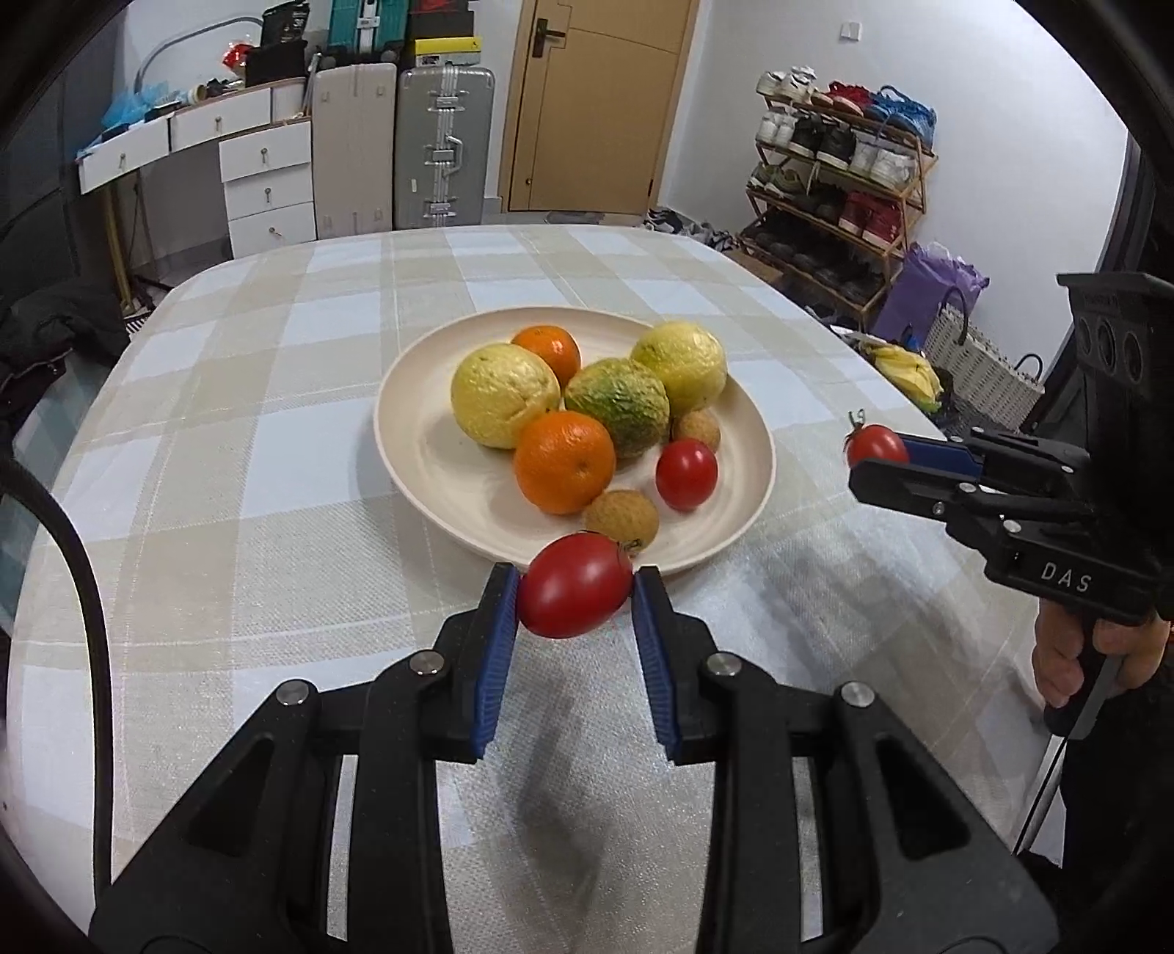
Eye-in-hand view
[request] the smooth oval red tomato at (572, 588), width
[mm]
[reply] 33
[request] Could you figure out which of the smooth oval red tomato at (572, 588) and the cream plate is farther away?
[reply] cream plate
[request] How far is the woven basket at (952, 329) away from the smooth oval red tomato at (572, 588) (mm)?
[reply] 1194
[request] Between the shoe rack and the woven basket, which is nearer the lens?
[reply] woven basket
